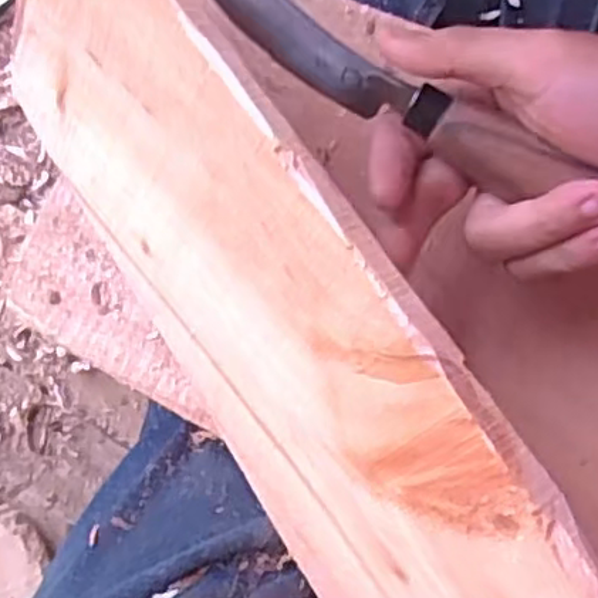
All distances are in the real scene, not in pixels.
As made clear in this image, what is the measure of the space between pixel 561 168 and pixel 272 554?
18.2 centimetres

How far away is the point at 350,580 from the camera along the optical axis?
30.5cm

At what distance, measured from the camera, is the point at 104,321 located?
366 millimetres

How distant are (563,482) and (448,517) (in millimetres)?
95

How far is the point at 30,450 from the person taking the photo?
0.521 metres

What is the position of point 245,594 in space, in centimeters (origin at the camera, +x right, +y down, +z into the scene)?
(-2.0, 11.0, 32.6)

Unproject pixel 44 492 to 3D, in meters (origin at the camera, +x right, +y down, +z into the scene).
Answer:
(-0.155, 0.117, 0.518)

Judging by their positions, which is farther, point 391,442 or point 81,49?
point 81,49

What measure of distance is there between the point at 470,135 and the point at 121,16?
130 millimetres

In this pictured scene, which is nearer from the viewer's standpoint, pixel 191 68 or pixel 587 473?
pixel 191 68

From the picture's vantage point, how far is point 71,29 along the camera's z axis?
324 mm

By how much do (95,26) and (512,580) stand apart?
0.233 metres

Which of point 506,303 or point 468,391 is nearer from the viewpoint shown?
point 468,391

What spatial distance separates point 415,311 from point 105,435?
33.2 centimetres

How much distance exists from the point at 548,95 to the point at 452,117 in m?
0.033

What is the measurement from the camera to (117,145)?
326mm

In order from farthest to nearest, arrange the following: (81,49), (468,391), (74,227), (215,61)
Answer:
(74,227) > (81,49) > (215,61) > (468,391)

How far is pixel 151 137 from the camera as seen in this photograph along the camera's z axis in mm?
308

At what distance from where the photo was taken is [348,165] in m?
0.368

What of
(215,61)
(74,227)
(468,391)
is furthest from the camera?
(74,227)

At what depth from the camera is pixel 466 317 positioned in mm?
348

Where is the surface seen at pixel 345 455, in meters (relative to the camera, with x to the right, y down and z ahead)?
(0.015, 0.051, 0.284)

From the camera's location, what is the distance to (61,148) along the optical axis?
36.5 cm
